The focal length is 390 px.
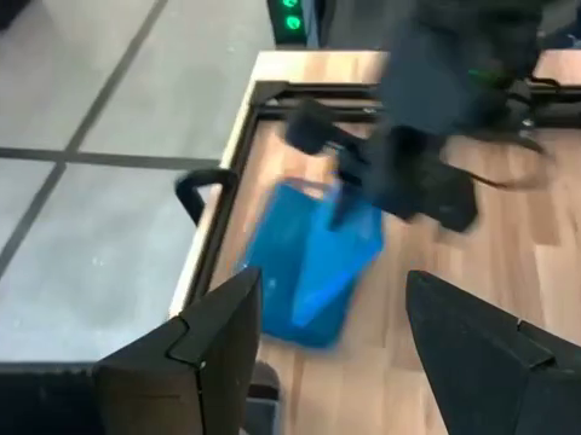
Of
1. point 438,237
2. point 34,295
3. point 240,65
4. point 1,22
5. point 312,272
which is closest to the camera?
point 312,272

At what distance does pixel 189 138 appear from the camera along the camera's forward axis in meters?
2.035

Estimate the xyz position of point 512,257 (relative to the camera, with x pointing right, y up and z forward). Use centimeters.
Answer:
(28.1, -5.1, 48.1)

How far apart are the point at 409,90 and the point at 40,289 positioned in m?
1.870

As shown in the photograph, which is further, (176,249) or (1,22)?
(1,22)

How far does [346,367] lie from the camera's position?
1.453 ft

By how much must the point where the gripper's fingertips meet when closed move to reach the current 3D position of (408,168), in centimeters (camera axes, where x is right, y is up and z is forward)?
(7.0, 5.5, 16.8)

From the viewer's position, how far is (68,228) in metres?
1.827

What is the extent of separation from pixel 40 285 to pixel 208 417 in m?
1.950

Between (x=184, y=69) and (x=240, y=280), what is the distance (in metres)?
2.518

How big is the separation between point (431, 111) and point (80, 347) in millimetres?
1656

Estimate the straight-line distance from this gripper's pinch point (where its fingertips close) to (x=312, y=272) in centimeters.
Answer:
30.1

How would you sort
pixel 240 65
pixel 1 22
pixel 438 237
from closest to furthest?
pixel 438 237
pixel 240 65
pixel 1 22

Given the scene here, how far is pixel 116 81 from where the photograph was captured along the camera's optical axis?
2389mm

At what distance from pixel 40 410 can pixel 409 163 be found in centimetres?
27.3

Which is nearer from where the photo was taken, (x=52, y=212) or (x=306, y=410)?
(x=306, y=410)

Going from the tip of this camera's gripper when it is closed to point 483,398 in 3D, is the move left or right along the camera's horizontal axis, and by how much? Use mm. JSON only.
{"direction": "right", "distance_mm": 21}

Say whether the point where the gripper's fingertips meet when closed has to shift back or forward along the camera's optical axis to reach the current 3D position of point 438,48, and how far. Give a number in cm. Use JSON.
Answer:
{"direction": "forward", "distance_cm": 10.2}

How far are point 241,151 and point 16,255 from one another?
5.421ft

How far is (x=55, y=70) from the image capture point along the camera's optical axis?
8.341ft

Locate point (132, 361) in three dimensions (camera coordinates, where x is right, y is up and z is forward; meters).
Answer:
(-0.024, -0.022, 0.059)

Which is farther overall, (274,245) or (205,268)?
(205,268)

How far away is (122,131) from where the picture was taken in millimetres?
2138

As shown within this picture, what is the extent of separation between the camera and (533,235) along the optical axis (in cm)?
49.3

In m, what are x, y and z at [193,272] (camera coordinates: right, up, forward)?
(-0.130, -0.074, 0.531)

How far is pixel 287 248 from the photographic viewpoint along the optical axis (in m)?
0.436

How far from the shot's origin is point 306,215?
462 millimetres
